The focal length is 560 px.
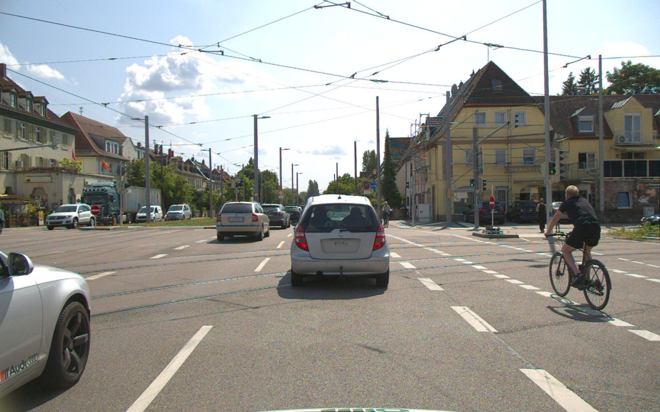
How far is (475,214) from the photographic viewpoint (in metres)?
36.8

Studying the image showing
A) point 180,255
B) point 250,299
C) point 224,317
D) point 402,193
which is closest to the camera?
point 224,317

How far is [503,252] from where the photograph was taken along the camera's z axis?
16476mm

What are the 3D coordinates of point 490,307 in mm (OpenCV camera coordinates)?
(2262, 1461, 8109)

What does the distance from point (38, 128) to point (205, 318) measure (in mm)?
59130

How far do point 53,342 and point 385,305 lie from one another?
4.90 metres

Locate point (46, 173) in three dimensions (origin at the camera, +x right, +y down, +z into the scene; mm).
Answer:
(-27901, -2647, 53537)

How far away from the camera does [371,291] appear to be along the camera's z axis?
30.7 ft

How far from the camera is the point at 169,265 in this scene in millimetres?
13383

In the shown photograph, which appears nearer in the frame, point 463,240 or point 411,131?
point 463,240

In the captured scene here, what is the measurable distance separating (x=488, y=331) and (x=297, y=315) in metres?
2.47

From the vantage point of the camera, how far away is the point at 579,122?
44.9m

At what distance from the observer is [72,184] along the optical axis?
182ft

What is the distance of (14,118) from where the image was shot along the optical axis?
53.5 m

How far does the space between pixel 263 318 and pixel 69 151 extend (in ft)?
214

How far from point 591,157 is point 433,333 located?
43660 millimetres

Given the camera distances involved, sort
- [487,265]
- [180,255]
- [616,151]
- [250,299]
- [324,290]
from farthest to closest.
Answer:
[616,151], [180,255], [487,265], [324,290], [250,299]

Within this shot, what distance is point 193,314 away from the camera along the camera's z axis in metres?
7.34

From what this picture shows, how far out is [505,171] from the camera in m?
44.7

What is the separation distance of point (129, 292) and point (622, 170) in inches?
1522

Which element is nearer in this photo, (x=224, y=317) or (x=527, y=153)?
(x=224, y=317)

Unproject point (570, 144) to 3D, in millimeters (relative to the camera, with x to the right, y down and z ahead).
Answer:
(18986, -4462, 44792)

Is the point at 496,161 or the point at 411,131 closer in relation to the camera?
the point at 496,161
